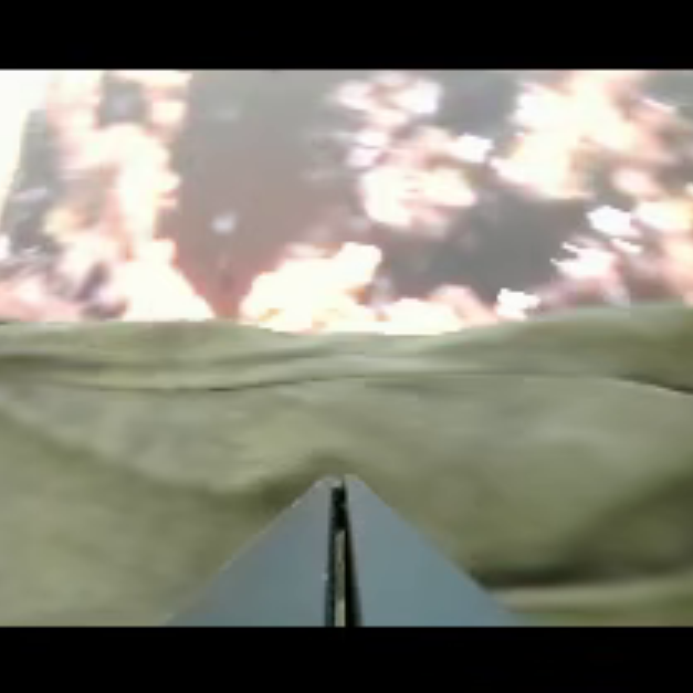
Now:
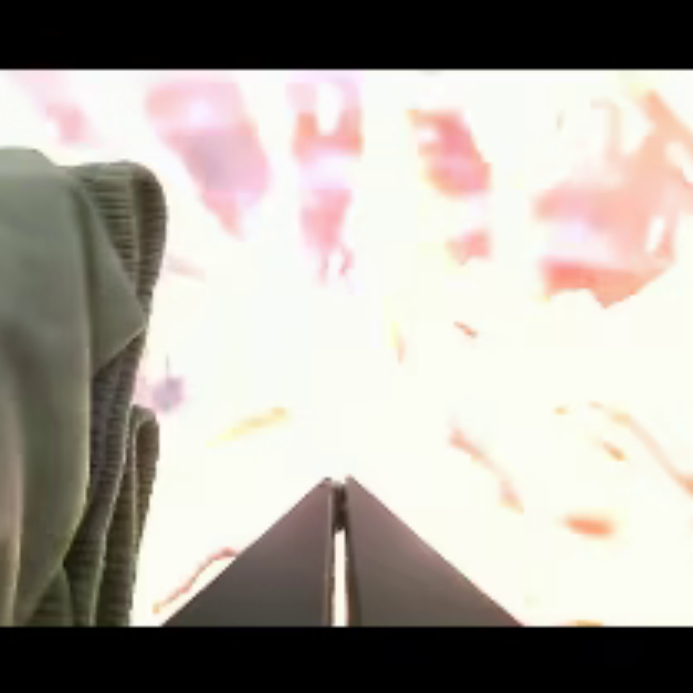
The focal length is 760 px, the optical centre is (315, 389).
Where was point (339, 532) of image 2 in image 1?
moved
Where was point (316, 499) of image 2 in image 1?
on the gripper
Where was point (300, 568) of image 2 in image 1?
on the gripper
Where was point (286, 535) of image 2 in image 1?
on the gripper
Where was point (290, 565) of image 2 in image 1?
on the gripper
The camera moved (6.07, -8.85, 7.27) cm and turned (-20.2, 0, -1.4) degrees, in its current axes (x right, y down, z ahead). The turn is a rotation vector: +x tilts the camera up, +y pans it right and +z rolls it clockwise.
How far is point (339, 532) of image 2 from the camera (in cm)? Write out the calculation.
Same point in image 1: it moved, so can't triangulate
Depth ~ 14.4 cm
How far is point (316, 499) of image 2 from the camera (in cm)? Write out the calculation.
Same point in image 1: it moves with the camera, so can't triangulate
Depth ~ 15.1 cm
